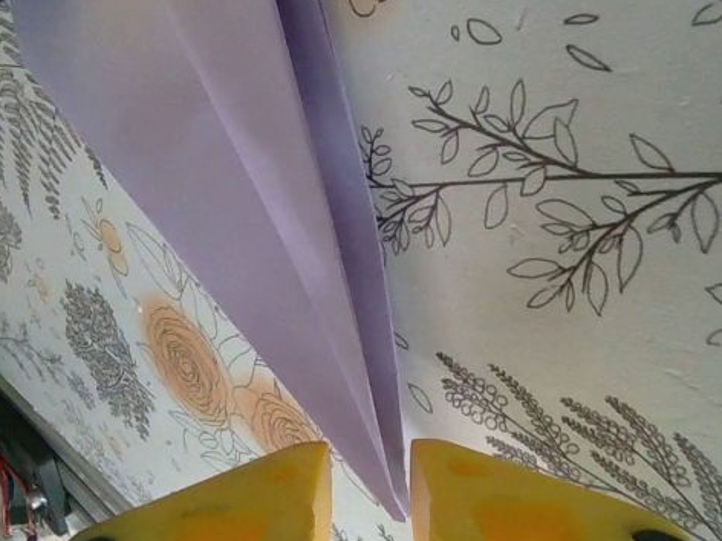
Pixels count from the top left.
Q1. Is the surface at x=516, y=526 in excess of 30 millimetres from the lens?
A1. Yes

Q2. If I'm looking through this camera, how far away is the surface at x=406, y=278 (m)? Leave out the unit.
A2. 0.102

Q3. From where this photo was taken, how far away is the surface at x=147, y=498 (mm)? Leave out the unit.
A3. 249

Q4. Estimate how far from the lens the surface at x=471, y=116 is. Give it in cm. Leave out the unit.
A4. 8.1

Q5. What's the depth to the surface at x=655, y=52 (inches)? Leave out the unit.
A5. 2.5

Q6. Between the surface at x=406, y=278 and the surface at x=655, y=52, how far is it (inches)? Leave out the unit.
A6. 2.1

